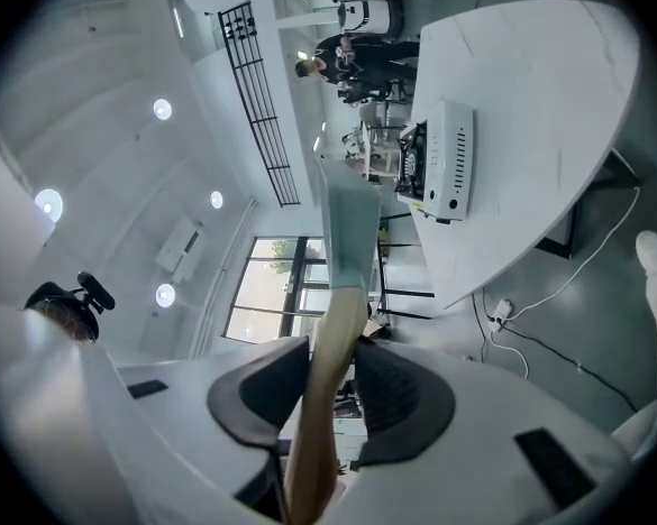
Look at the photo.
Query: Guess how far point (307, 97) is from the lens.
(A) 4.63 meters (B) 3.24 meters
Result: B
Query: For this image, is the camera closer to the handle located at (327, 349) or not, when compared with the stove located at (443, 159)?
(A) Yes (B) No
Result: A
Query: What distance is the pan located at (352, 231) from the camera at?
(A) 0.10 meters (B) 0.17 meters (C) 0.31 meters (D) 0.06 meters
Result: A
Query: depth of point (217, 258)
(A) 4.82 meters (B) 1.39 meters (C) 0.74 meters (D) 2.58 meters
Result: A
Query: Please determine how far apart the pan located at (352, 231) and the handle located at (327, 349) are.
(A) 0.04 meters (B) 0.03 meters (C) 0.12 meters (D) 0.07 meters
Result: D
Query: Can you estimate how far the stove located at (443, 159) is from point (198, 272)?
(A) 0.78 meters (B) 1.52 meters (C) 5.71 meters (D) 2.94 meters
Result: C
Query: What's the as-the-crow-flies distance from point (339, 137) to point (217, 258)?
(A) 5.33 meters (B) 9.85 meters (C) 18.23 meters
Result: A
